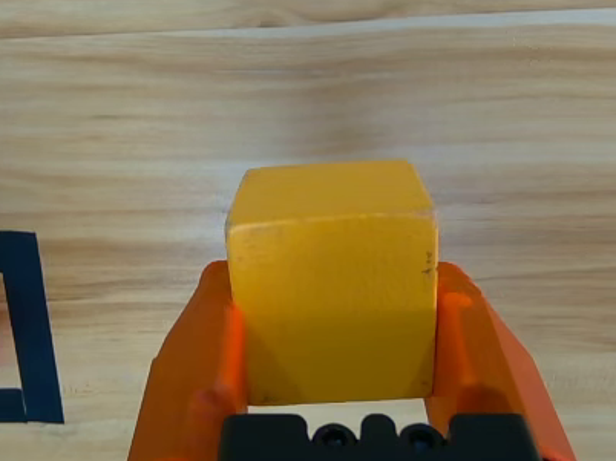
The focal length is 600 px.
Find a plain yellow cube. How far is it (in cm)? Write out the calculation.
Position in the image: (331, 241)
Endpoints: (232, 287), (435, 277)
Span in pixels = √((435 - 232)² + (287 - 277)²) = 203 px
Physical span ≈ 4.0 cm
Distance from the camera = focal length × physical span / span in pixels = 600 × 4.0 / 203 = 11.8 cm
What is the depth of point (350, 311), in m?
0.119
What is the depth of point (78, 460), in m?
0.316
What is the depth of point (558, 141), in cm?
26.4
